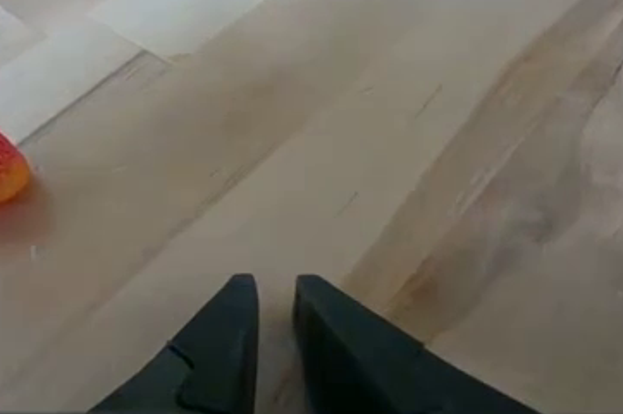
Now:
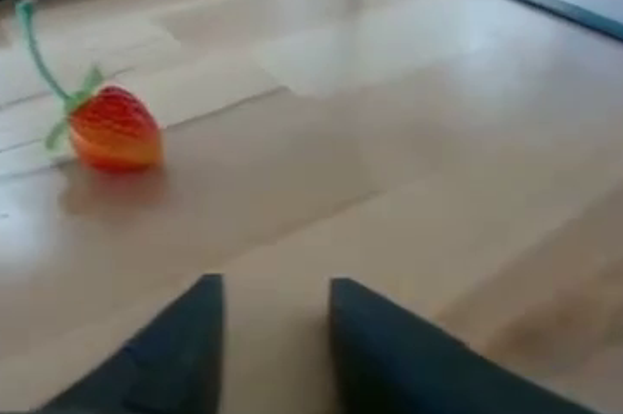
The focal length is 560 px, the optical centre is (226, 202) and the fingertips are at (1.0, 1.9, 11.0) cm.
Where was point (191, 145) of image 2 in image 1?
[62, 149]
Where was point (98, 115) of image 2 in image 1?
out of view
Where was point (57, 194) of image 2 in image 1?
out of view
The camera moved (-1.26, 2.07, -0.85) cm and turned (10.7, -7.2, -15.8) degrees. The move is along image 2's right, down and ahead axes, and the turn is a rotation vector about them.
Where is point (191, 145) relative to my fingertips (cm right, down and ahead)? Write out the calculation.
In image 1: (62, 149)
Lens distortion: small
Without the rotation = (62, 149) rotated by (-10.7, 7.2, 15.8) degrees = (142, 221)
Parallax in y = 221 - 145 = 76 px
Pixels from centre = 221 - 202 = 19 px
Depth = (focal length * move down - pixels from centre * move ahead) / parallax = (560 * 2.07 - 19 * (-0.85)) / 76 = (1159.2 - (-16.15)) / 76 = 1175.35 / 76 = 15.5 cm
Right of the camera = (x - centre x) * depth / focal length = (191 - 226) * 15.5 / 560 = -1.0 cm
Down from the camera = (y - centre y) * depth / focal length = (145 - 202) * 15.5 / 560 = -1.6 cm
From the fingertips = (right, down, depth) - fingertips = (-1.0, -1.6, 15.5) - (1.0, 1.9, 11.0) = (-2.0, -3.5, 4.5) cm
Is that point where the fingertips would close? no
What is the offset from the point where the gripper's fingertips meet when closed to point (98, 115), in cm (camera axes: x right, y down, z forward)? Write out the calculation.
In image 1: out of view, so can't triangulate
Depth by eye ~ 13.9 cm
Right of the camera = (x - centre x) * depth / focal length = (98 - 226) * 13.9 / 560 = -3.2 cm
Down from the camera = (y - centre y) * depth / focal length = (115 - 202) * 13.9 / 560 = -2.2 cm
From the fingertips = (right, down, depth) - fingertips = (-3.2, -2.2, 13.9) - (1.0, 1.9, 11.0) = (-4.2, -4.1, 2.9) cm
Is that point where the fingertips would close? no
